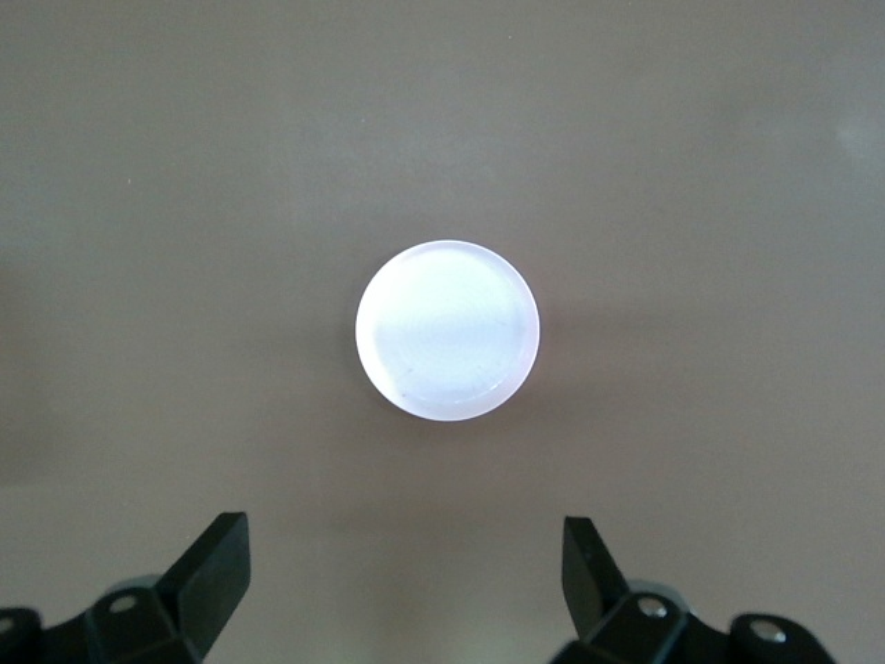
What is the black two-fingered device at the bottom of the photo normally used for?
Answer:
It is used to grasp and hold objects.
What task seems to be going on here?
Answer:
Possibly getting ready to pick something up
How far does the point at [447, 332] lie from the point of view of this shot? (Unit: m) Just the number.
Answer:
0.553
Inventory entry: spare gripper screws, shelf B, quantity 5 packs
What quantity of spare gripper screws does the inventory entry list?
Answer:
5 packs
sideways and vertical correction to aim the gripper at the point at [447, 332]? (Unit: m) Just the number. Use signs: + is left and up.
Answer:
-0.016, +0.016
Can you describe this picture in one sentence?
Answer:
A round, bright white disc-like object sits on a plain grayish-beige surface, with two dark gripper fingers reaching in from the bottom corners.
